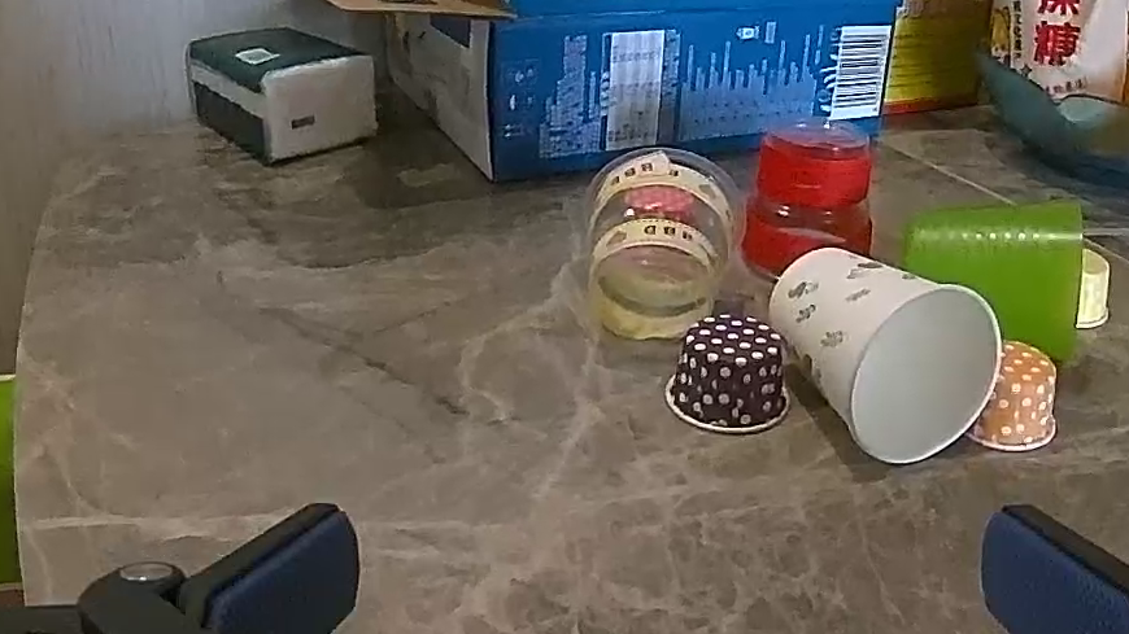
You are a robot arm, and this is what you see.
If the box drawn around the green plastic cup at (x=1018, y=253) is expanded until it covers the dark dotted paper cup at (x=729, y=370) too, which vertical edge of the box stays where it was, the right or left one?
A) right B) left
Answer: A
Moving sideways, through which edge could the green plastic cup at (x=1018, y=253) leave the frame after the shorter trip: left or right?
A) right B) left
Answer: A
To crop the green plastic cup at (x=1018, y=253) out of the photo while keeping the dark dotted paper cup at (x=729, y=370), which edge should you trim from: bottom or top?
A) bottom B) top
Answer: B
